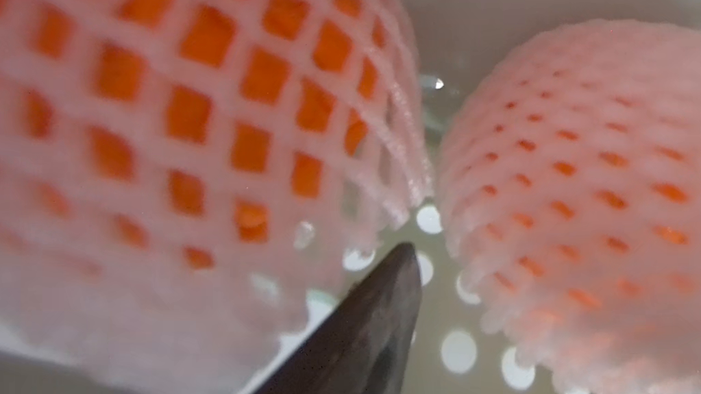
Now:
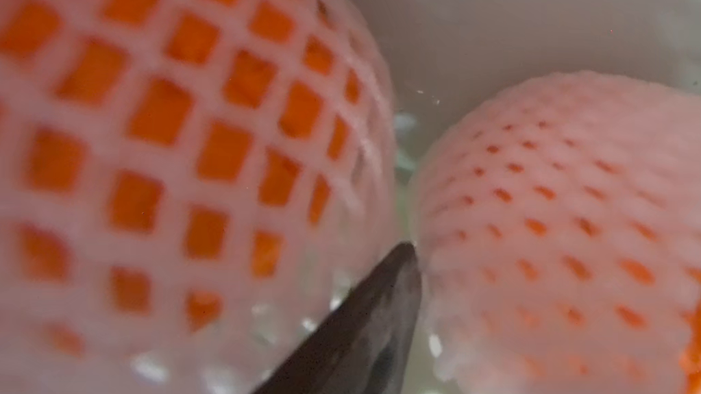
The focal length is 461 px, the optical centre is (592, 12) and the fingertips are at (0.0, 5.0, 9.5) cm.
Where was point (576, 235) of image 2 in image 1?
[604, 168]
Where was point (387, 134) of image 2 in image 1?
[413, 86]
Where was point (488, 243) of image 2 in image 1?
[515, 183]
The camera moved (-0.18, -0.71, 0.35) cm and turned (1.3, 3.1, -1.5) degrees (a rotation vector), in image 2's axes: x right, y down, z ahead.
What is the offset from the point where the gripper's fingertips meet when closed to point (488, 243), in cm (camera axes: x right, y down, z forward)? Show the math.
In image 1: (515, 183)
Lens distortion: small
Without the rotation = (515, 183) rotated by (-1.3, -3.1, 1.5) degrees = (484, 194)
Parallax in y = 194 - 243 = -49 px
Pixels from centre = 194 - 12 = 182 px
Depth = (focal length * move down - pixels from centre * move ahead) / parallax = (461 * (-0.71) - 182 * 0.35) / (-49) = (-327.31 - 63.7) / (-49) = -391.01 / (-49) = 8.0 cm
Right of the camera ~ -1.8 cm
Down from the camera ~ 3.8 cm
Offset = (right, down, depth) - fingertips = (-1.8, 3.8, 8.0) - (0.0, 5.0, 9.5) = (-1.8, -1.2, -1.5) cm
Would closing now pinch that exact spot? no
